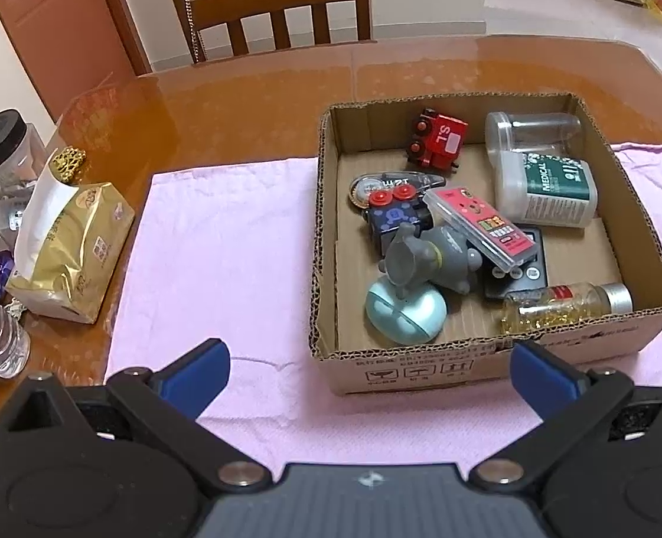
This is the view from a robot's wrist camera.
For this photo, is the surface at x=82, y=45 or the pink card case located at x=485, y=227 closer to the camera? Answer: For the surface at x=82, y=45 versus the pink card case located at x=485, y=227, closer to the camera is the pink card case located at x=485, y=227.
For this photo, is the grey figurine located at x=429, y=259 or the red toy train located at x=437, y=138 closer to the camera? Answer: For the grey figurine located at x=429, y=259 versus the red toy train located at x=437, y=138, closer to the camera is the grey figurine.
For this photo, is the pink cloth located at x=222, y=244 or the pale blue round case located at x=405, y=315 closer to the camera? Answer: For the pink cloth located at x=222, y=244 versus the pale blue round case located at x=405, y=315, closer to the camera is the pale blue round case.
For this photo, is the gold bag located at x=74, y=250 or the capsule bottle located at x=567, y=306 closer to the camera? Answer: For the gold bag located at x=74, y=250 versus the capsule bottle located at x=567, y=306, closer to the camera is the capsule bottle.
